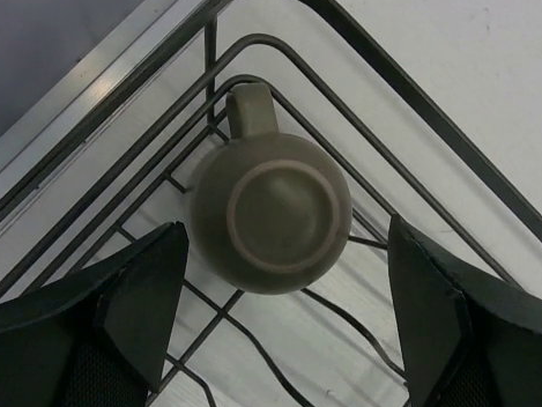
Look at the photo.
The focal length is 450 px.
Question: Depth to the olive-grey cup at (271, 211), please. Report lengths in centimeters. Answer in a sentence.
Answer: I'd say 15.5 cm.

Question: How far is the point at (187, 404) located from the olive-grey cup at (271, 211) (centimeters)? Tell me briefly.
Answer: Close to 13.1 cm.

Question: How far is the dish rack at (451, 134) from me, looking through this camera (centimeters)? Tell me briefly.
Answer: 13.3 cm from the camera.

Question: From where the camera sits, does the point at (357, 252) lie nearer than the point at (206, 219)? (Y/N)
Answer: N

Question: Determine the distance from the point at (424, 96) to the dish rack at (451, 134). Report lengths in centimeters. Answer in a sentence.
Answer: It's about 1.5 cm.

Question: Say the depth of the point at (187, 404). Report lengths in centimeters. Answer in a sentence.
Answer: I'd estimate 23.2 cm.

